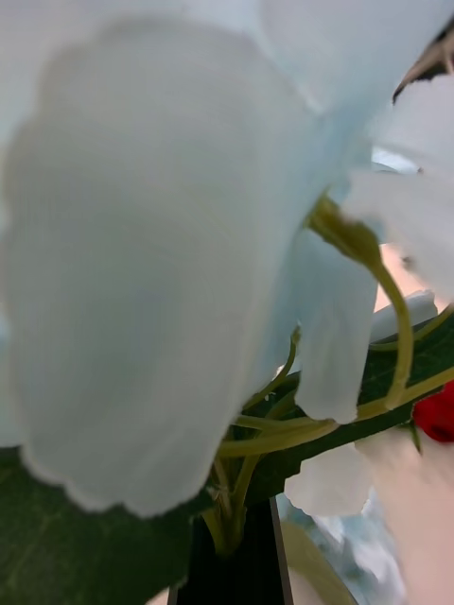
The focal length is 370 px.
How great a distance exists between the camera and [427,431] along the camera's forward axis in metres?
0.33

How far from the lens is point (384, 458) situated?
336mm

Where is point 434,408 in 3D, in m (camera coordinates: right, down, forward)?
(0.191, 0.095, 0.332)

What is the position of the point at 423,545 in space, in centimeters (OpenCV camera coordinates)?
(15.5, 18.7, 28.3)

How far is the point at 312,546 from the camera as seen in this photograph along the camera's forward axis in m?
0.32

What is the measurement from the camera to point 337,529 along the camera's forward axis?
12.61 inches

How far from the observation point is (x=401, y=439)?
0.34 meters

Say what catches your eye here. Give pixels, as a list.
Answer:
- held petals (171, 246)

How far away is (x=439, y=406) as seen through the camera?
331 mm

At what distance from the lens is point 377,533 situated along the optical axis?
0.30m

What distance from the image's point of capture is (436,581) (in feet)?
0.88
